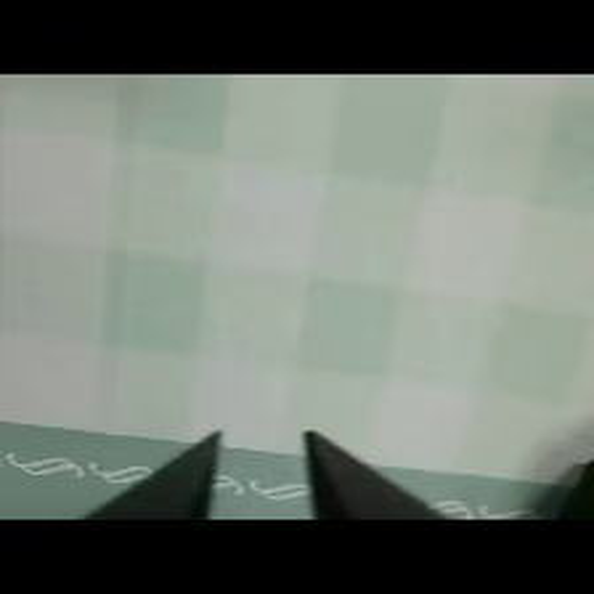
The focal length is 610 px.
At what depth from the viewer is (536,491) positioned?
294 millimetres

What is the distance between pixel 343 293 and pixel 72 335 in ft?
0.38

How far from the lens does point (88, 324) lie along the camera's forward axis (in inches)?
10.20

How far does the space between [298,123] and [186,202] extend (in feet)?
0.18

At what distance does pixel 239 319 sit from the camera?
26.1cm

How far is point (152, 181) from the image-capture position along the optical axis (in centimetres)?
24.0

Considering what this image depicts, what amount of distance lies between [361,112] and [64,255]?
5.18 inches

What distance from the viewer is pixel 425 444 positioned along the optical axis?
0.28 meters

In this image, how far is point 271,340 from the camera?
0.870ft

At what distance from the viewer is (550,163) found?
0.804ft

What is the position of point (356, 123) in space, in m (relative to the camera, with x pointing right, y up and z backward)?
(0.038, 0.081, -0.237)

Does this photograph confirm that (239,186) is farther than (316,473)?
Yes

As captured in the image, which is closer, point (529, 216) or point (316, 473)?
point (316, 473)

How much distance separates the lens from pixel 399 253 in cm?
25.5

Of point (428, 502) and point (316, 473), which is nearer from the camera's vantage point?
point (316, 473)

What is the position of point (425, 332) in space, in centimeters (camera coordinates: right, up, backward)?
(7.4, -0.1, -26.7)

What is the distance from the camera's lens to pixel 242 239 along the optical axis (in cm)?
25.0

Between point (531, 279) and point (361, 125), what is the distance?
9.9 centimetres

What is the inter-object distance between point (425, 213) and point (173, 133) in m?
0.11

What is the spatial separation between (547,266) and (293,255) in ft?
0.36

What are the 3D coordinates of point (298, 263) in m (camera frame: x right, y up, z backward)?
(0.017, 0.028, -0.254)
